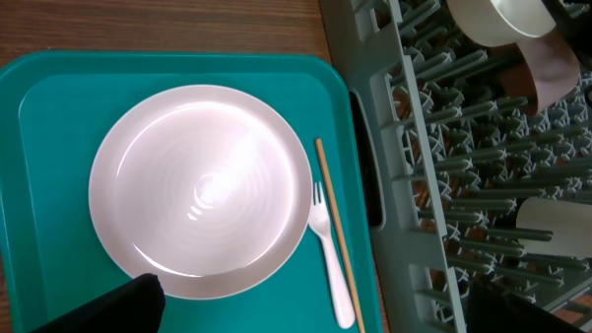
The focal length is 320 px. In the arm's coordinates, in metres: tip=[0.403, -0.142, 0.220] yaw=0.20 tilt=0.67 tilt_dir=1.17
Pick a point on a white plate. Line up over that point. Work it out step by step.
White plate: at (202, 187)
Spot straight below the gripper: (218, 231)
Offset right in the image ≈ -0.015 m
Offset up in the image ≈ 0.040 m
Image right, in the arm's axes = (cos(yaw), sin(yaw)) = (cos(0.20), sin(0.20)) = (0.980, 0.199)
Image up, in the arm's axes = (-sin(yaw), cos(yaw)) = (-0.199, 0.980)
Move = offset right × image right + offset up × image up = -0.015 × (0.980, 0.199) + 0.040 × (-0.199, 0.980) = (-0.023, 0.036) m
Goal = tip + move = (0.403, -0.142) + (-0.023, 0.036) = (0.380, -0.106) m
Distance to move = √((-0.023)² + 0.036²) = 0.043 m
Already lined up (within 0.02 m)? 0.043 ≥ 0.02, so no
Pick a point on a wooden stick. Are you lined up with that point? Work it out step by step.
Wooden stick: at (343, 245)
Spot straight below the gripper: (218, 231)
Offset right in the image ≈ 0.129 m
Offset up in the image ≈ -0.019 m
Image right, in the arm's axes = (cos(yaw), sin(yaw)) = (cos(0.20), sin(0.20)) = (0.980, 0.199)
Image up, in the arm's axes = (-sin(yaw), cos(yaw)) = (-0.199, 0.980)
Move = offset right × image right + offset up × image up = 0.129 × (0.980, 0.199) + (-0.019) × (-0.199, 0.980) = (0.130, 0.007) m
Goal = tip + move = (0.403, -0.142) + (0.130, 0.007) = (0.533, -0.135) m
Distance to move = √(0.130² + 0.007²) = 0.130 m
Lined up (within 0.02 m)? 0.130 ≥ 0.02, so no
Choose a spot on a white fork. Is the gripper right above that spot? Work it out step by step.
White fork: at (330, 266)
Spot straight below the gripper: (218, 231)
Offset right in the image ≈ 0.112 m
Offset up in the image ≈ -0.039 m
Image right, in the arm's axes = (cos(yaw), sin(yaw)) = (cos(0.20), sin(0.20)) = (0.980, 0.199)
Image up, in the arm's axes = (-sin(yaw), cos(yaw)) = (-0.199, 0.980)
Move = offset right × image right + offset up × image up = 0.112 × (0.980, 0.199) + (-0.039) × (-0.199, 0.980) = (0.118, -0.016) m
Goal = tip + move = (0.403, -0.142) + (0.118, -0.016) = (0.521, -0.158) m
Distance to move = √(0.118² + (-0.016)²) = 0.119 m
Lined up (within 0.02 m)? 0.119 ≥ 0.02, so no
